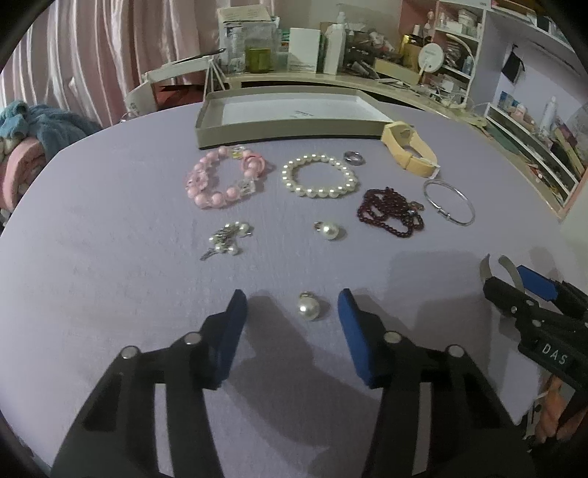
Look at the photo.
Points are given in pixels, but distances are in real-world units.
Q: Measure the straight-line distance from pixel (381, 306) to pixel (221, 317). No need to be exact.
A: About 4 inches.
Q: Measure the straight-line distance from pixel (439, 238) to pixel (150, 150). No need to be exact.
A: About 14 inches.
Q: Measure the straight-line distance from pixel (437, 308) to pixel (382, 261). No need to be exact.
A: About 2 inches.
Q: Give me the range from the camera to pixel (439, 238). No need to be exact.
A: About 7 inches.
Q: For this photo, is pixel (150, 150) or pixel (381, 306) closer to the camera?
A: Pixel (381, 306).
Q: Is pixel (380, 259) at less than 2.7 inches from the camera?
A: No.
Q: In this photo, does pixel (382, 261) lie less than 3 inches from the point the shot was taken from?
A: No.
